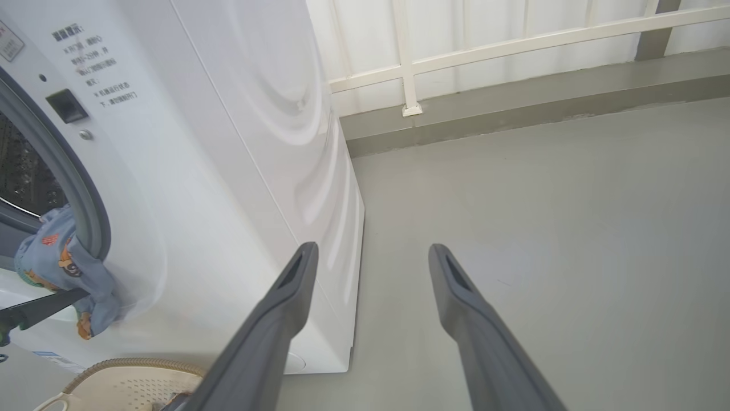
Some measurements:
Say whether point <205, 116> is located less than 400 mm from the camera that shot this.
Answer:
Yes.
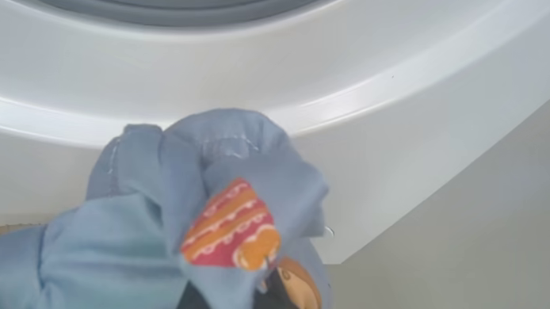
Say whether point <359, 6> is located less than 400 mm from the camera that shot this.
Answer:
Yes.
